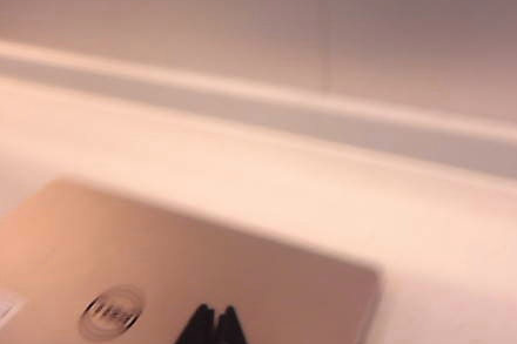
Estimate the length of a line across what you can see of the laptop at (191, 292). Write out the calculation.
Real size ≈ 26.5 cm
Edges: (13, 292), (377, 292)
Apparent size = 377 - 13 = 364 px
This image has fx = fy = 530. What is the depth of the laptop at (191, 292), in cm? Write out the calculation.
Depth = focal length · real size / apparent size = 530 · 26.5 / 364 = 38.6 cm
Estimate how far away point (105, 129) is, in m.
0.631
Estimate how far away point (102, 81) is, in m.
0.679
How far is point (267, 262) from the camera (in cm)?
40.4
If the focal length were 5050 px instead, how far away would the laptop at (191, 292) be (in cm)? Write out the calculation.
Depth = focal length · real size / apparent size = 5050 · 26.5 / 364 = 367.7 cm
